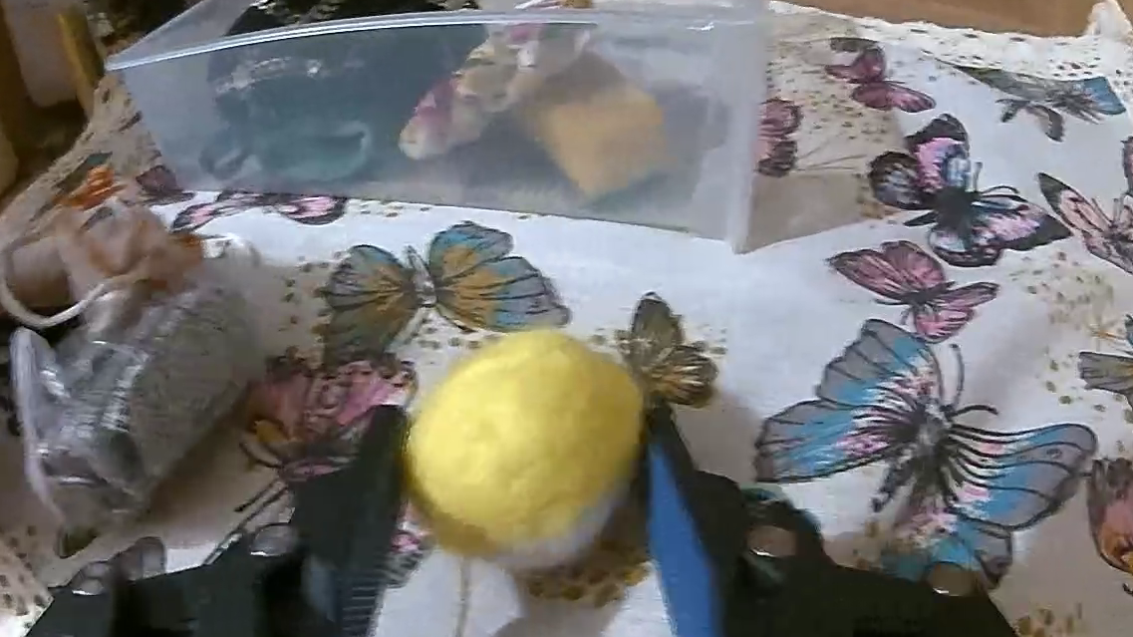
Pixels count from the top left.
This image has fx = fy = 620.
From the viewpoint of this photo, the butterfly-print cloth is 12 cm away.
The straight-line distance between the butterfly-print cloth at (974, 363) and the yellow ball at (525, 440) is 12 cm.
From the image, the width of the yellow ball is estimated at 4 cm.
